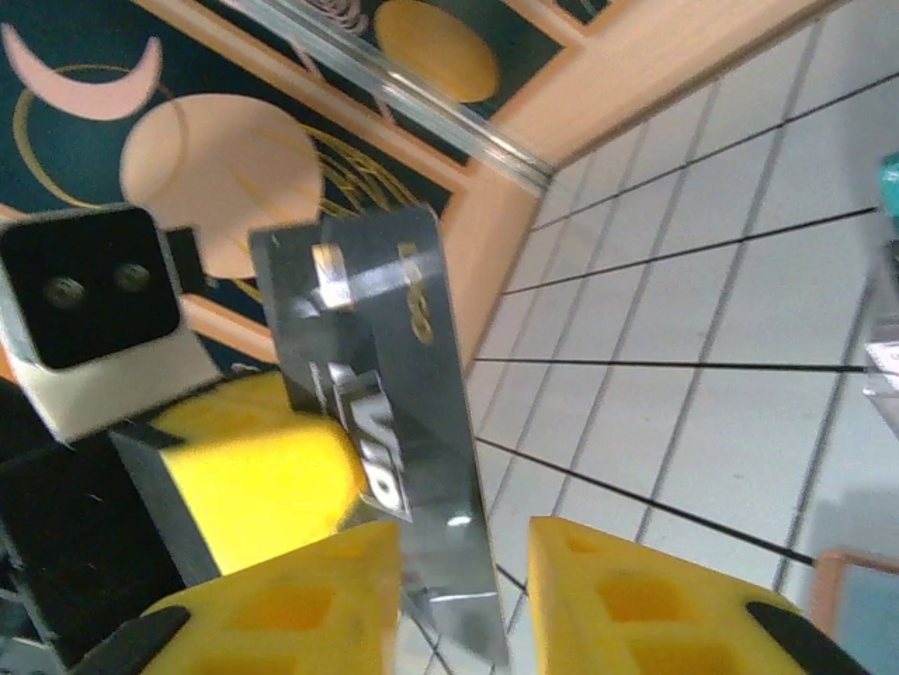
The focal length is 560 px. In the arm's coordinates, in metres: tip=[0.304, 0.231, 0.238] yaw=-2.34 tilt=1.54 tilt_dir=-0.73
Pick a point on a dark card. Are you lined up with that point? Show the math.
Dark card: at (378, 352)
Where the gripper would land if lowered straight down: right of the picture
Offset right in the picture ~ 0.014 m, ignoring height (the point only appears left of the landing spot because of the viewpoint)
Offset up in the picture ~ 0.021 m
Picture right, in the arm's axes = (cos(yaw), sin(yaw)) = (cos(-2.34), sin(-2.34)) = (-0.696, -0.718)
Picture up, in the arm's axes = (-sin(yaw), cos(yaw)) = (0.718, -0.696)
Move = offset right * picture right + offset up * picture up = 0.014 * (-0.696, -0.718) + 0.021 * (0.718, -0.696) = (0.005, -0.025) m
Target = tip + move = (0.304, 0.231) + (0.005, -0.025) = (0.309, 0.206) m
Length of the move = sqrt(0.005**2 + (-0.025)**2) = 0.025 m
Lined up (within 0.02 m)? 0.025 >= 0.02, so no
